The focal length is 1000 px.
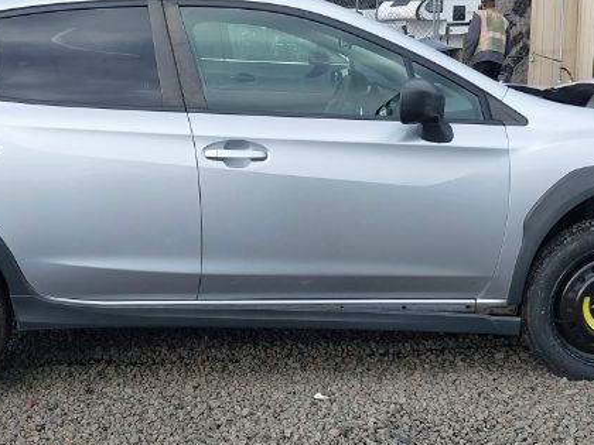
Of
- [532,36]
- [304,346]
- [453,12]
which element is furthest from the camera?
[453,12]

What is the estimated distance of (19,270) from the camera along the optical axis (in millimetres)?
4150

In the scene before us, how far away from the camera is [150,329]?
523 centimetres

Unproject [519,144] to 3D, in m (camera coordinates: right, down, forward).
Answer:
(0.94, -0.33, 4.37)

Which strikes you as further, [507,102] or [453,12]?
[453,12]

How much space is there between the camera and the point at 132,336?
5.16 meters

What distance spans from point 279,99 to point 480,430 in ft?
5.25

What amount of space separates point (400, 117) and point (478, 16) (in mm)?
7983

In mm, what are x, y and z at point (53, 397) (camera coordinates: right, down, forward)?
(-1084, 780, 4375)

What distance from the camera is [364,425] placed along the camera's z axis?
13.5 ft

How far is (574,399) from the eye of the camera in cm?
438

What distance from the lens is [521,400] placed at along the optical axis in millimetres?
4378

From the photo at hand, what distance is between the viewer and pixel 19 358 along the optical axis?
16.0 feet

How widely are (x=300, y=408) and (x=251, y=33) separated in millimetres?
1638

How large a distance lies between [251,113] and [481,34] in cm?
786

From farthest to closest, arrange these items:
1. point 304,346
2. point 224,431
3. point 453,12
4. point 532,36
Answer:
point 453,12
point 532,36
point 304,346
point 224,431

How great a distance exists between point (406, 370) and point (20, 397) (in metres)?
1.79

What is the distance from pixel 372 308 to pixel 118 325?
3.65ft

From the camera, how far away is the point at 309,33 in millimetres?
4396

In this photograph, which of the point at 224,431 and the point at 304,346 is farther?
the point at 304,346

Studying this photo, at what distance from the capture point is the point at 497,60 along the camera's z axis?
11.1 metres

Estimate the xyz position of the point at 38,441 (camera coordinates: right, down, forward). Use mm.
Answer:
(-1034, 879, 3937)

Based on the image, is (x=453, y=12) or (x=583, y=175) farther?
(x=453, y=12)
